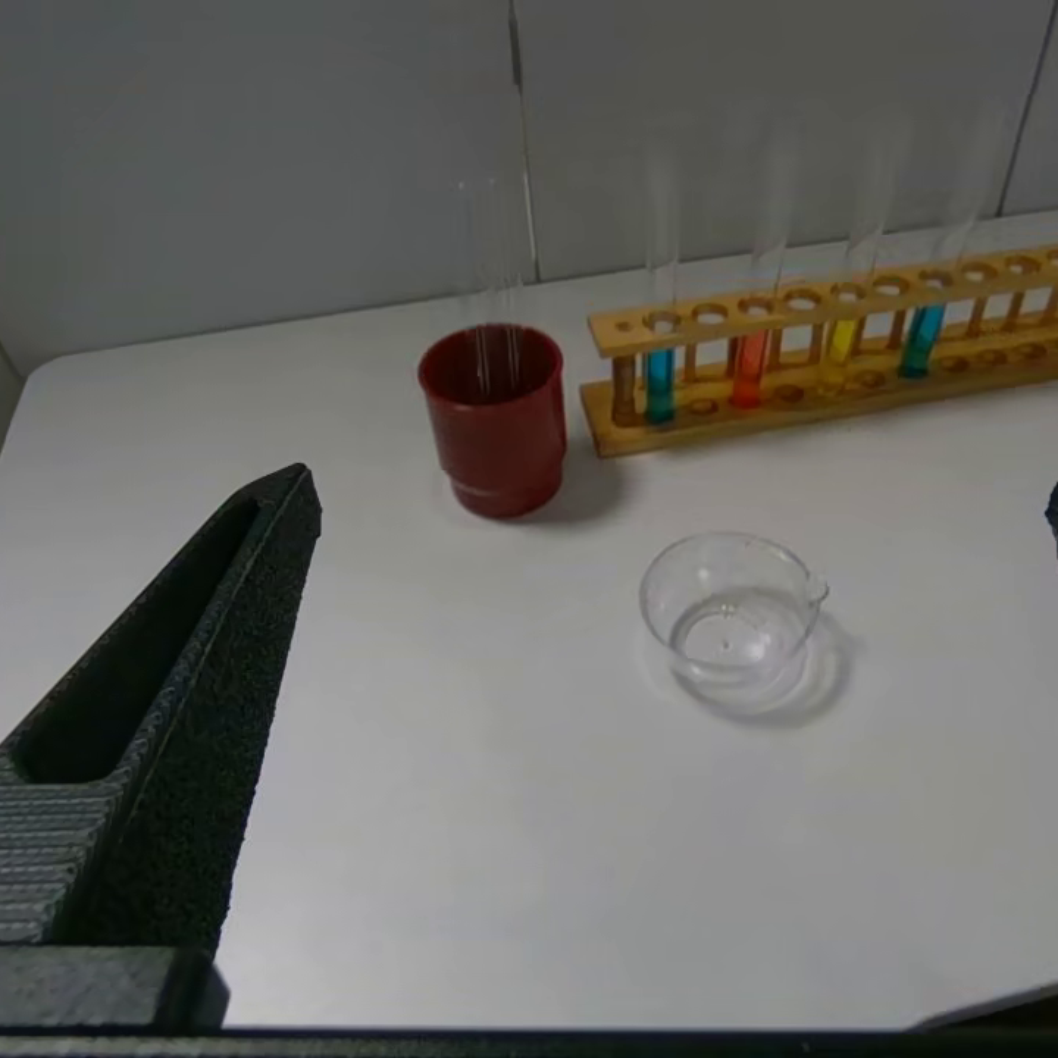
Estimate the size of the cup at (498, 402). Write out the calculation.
Physical size ≈ 11.1 cm
Edges: (480, 327), (526, 512)
Apparent size = √((526 − 480)² + (512 − 327)²) = 191 px
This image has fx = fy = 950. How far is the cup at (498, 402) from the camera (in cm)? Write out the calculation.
Depth = focal length × physical size ÷ apparent size = 950 × 11.1 ÷ 191 = 55.2 cm
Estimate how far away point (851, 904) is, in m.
0.401
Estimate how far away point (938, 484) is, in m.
0.569
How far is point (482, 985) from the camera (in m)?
0.385
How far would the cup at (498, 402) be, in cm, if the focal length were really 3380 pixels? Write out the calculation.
Depth = focal length × physical size ÷ apparent size = 3380 × 11.1 ÷ 191 = 196.4 cm
